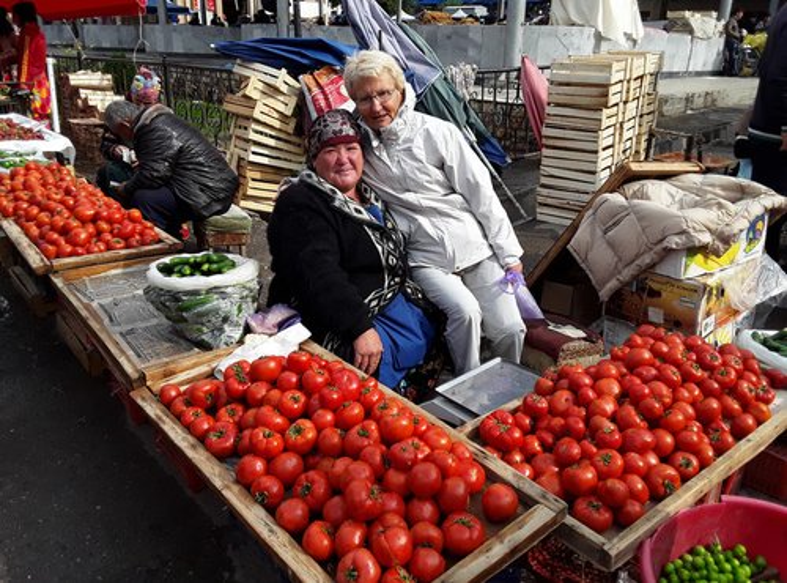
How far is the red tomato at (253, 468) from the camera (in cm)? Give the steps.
Edges: (237, 480), (264, 459)
True span ~ 11.1 cm
Span in pixels = sqrt((264 - 237)**2 + (480 - 459)**2) = 34 px
Focal length ~ 640 px
Distance = focal length * true span / span in pixels = 640 * 11.1 / 34 = 208.9 cm
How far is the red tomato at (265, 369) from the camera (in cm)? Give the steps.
Edges: (250, 367), (283, 367)
True span ~ 13.3 cm
Span in pixels = 283 - 250 = 33 px
Distance = focal length * true span / span in pixels = 640 * 13.3 / 33 = 257.9 cm
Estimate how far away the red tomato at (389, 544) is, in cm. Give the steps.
Edges: (371, 546), (413, 546)
True span ~ 11.7 cm
Span in pixels = 413 - 371 = 42 px
Distance = focal length * true span / span in pixels = 640 * 11.7 / 42 = 178.3 cm
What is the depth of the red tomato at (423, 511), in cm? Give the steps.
Edges: (406, 513), (440, 513)
True span ~ 10.1 cm
Span in pixels = 440 - 406 = 34 px
Distance = focal length * true span / span in pixels = 640 * 10.1 / 34 = 190.1 cm
